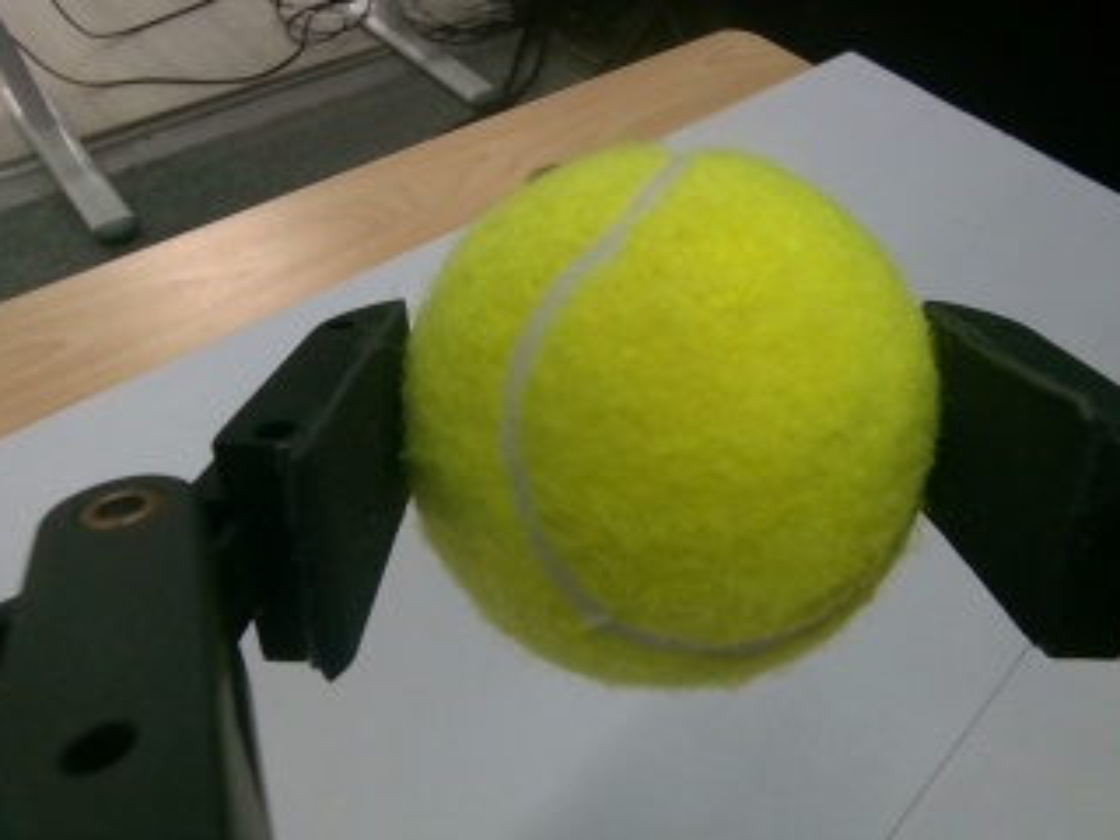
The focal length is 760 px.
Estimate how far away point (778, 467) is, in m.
0.08
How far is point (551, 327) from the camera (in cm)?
8.5
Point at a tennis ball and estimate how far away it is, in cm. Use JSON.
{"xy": [670, 376], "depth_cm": 8.3}
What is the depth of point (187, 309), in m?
0.35
